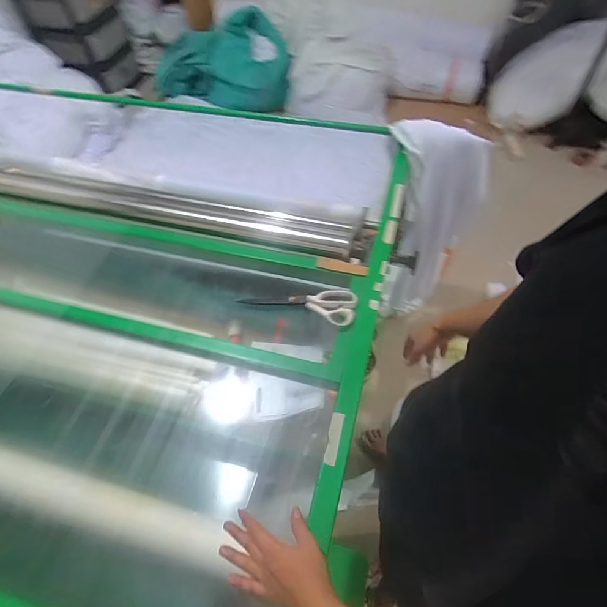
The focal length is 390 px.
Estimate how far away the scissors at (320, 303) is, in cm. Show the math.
Edge pixels: (238, 300), (348, 326)
Actual size parallel to the image plane ≈ 23.1 cm
Apparent size = √((348 - 238)² + (326 - 300)²) = 113 px
Depth = focal length · actual size / apparent size = 390 · 23.1 / 113 = 79.7 cm
